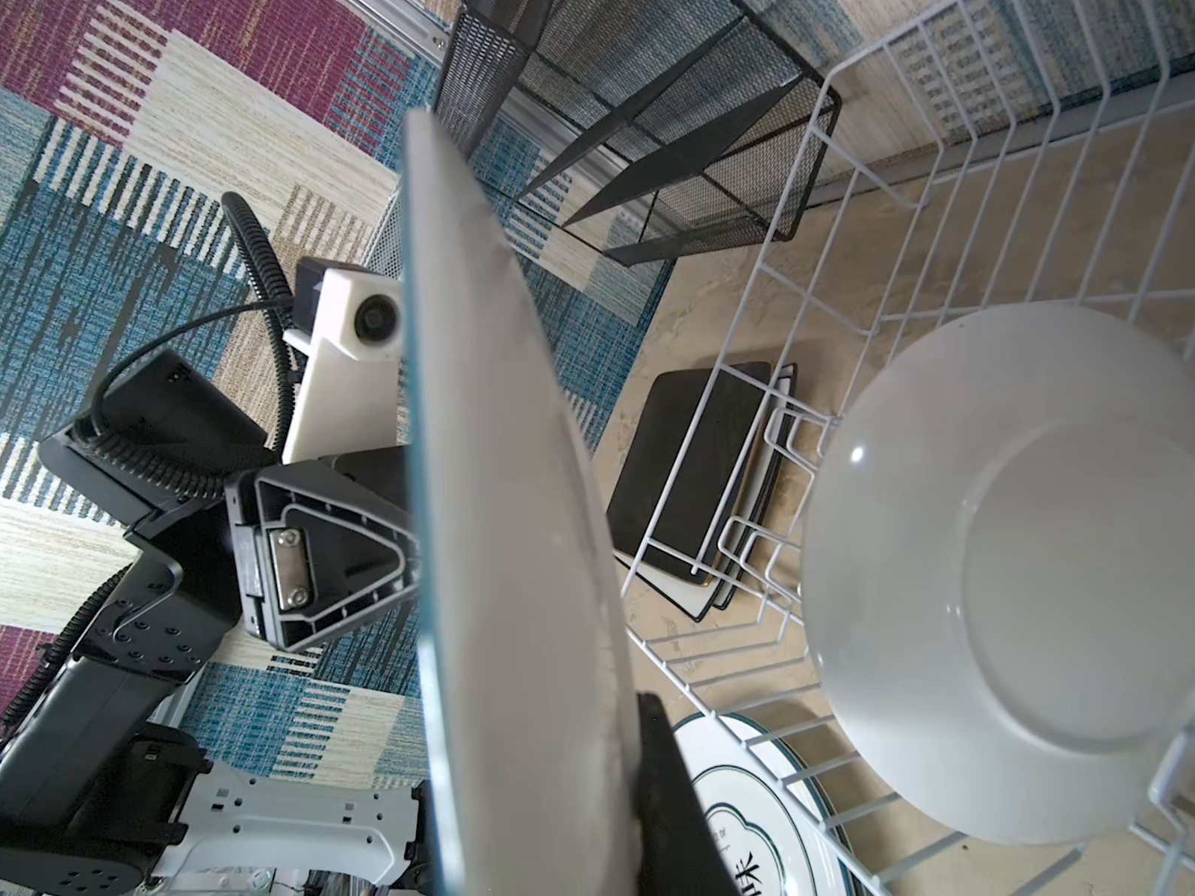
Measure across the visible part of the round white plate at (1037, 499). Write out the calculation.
Real span: about 17.7 cm
Opposite edges: (885, 778), (1163, 348)
Span in the image = sqrt((1163 - 885)^2 + (778 - 348)^2) = 512 px
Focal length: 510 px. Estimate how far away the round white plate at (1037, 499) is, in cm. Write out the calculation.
Distance = focal length * real span / span in the image = 510 * 17.7 / 512 = 17.6 cm
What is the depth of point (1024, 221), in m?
0.352
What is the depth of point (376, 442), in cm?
24.6
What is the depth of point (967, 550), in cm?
16.6
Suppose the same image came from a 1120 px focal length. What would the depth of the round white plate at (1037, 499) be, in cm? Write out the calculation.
Distance = focal length * real span / span in the image = 1120 * 17.7 / 512 = 38.7 cm
